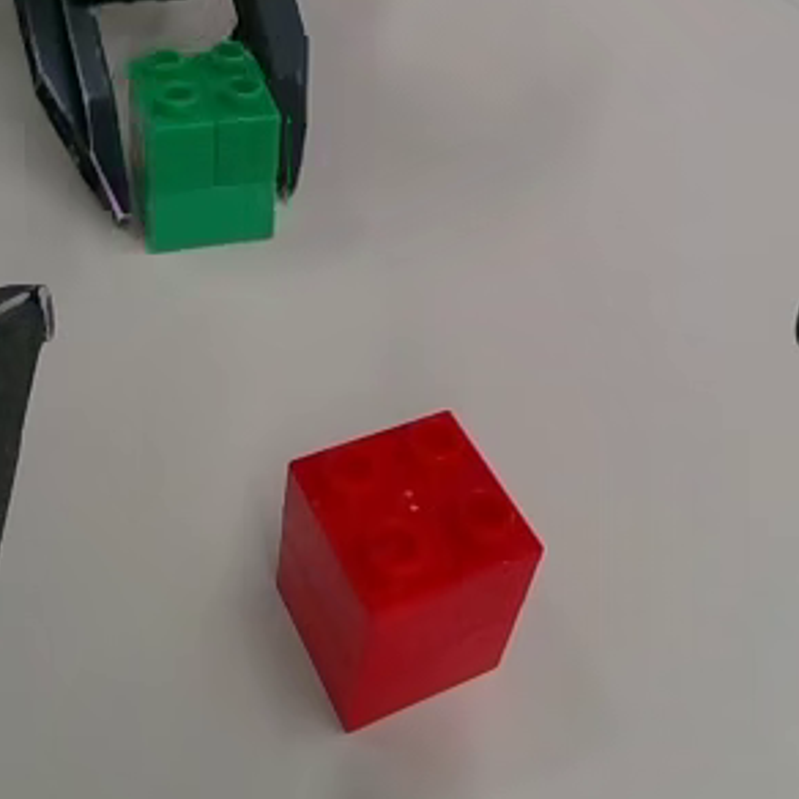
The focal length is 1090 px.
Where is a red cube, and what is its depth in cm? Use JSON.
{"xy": [409, 562], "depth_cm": 15.9}
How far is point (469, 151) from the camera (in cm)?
30.0
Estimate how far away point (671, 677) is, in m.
0.19
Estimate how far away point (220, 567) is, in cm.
19.4
